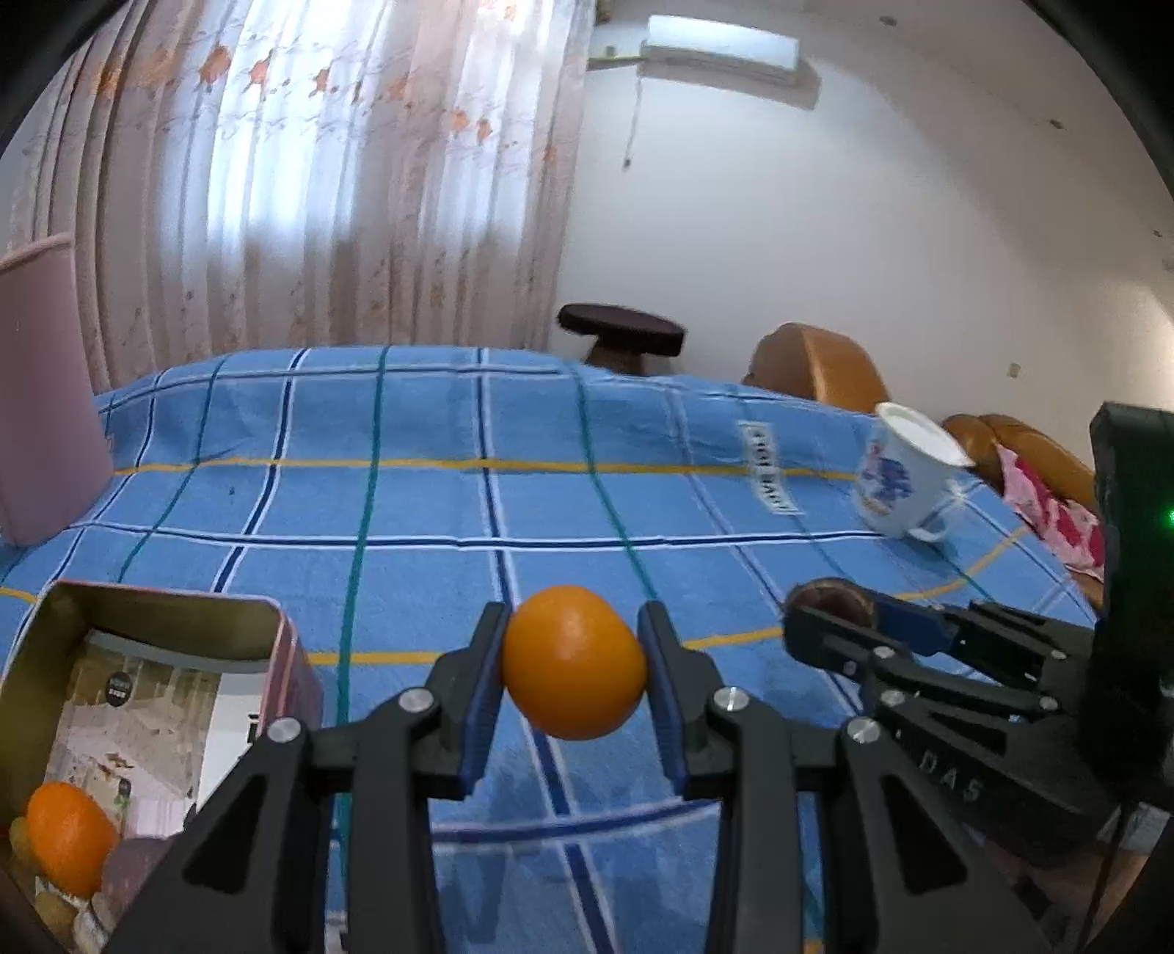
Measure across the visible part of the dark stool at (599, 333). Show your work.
Physical size ≈ 55.8 cm
Endpoints: (557, 322), (676, 355)
Apparent size = sqrt((676 - 557)^2 + (355 - 322)^2) = 123 px
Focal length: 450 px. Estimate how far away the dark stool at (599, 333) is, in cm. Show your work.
Distance = focal length * physical size / apparent size = 450 * 55.8 / 123 = 204.1 cm
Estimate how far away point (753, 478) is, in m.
0.358
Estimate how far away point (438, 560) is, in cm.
23.2
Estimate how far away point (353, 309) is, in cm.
112.9
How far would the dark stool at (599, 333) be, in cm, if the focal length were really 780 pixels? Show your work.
Distance = focal length * physical size / apparent size = 780 * 55.8 / 123 = 353.9 cm
